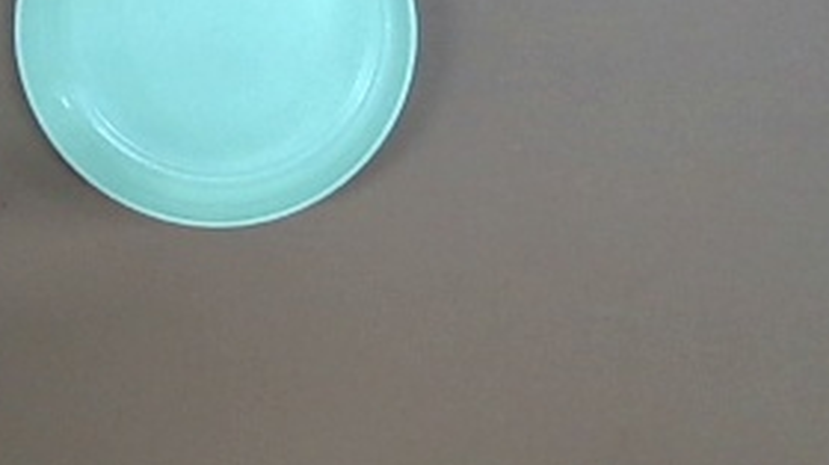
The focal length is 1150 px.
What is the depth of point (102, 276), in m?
0.619
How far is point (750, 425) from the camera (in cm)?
65.4
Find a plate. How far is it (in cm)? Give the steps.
Position in the image: (217, 19)
Opposite edges: (16, 31), (415, 31)
Size in the image = 415 - 16 = 399 px
Actual size ≈ 19.8 cm
Distance from the camera = focal length * actual size / size in the image = 1150 * 19.8 / 399 = 57.1 cm
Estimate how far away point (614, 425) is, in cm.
65.1
